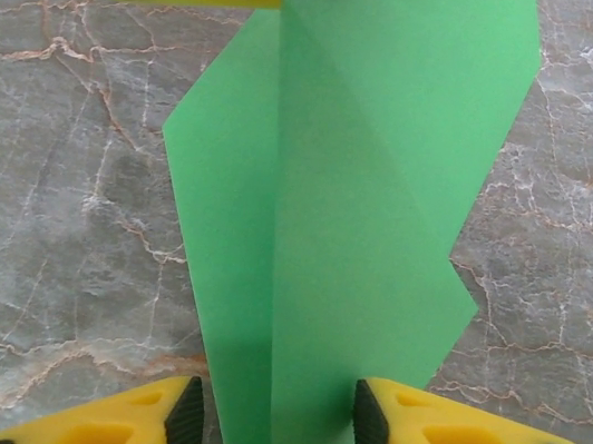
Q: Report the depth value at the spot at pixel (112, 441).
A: Looks like 0.070 m.
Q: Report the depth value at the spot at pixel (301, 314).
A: Looks like 0.094 m.
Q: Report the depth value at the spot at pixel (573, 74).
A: Looks like 0.163 m.
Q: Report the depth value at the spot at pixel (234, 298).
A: Looks like 0.120 m.
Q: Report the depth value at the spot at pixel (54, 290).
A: Looks like 0.114 m.
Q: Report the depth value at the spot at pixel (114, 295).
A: Looks like 0.117 m.
